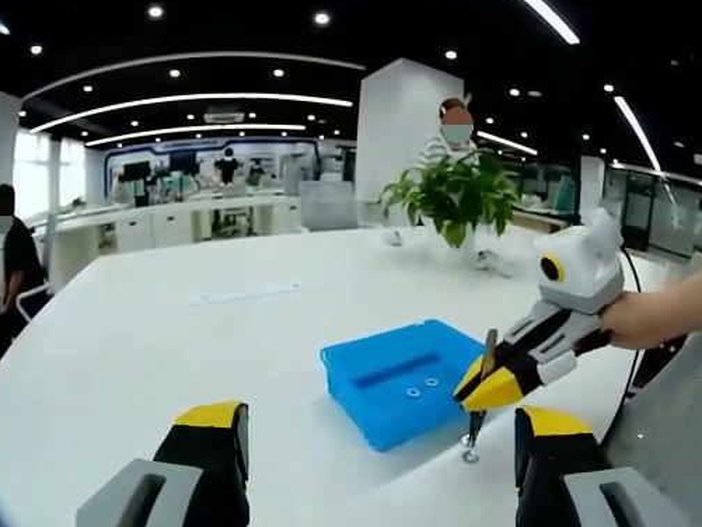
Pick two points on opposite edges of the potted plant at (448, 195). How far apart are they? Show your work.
Real span ≈ 26.1 cm
Opposite edges: (438, 161), (466, 249)
Span in pixels = √((466 - 438)² + (249 - 161)²) = 92 px
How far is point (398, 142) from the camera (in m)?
3.005
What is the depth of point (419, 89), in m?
2.932
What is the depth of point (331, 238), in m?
1.096
